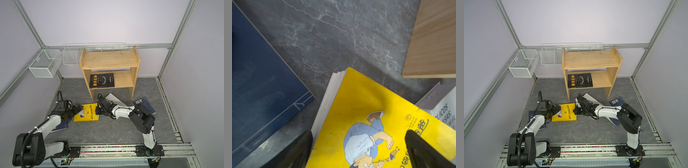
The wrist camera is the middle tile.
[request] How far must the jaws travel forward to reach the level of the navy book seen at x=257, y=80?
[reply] 1.7 cm
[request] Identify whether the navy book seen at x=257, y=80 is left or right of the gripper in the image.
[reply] Left
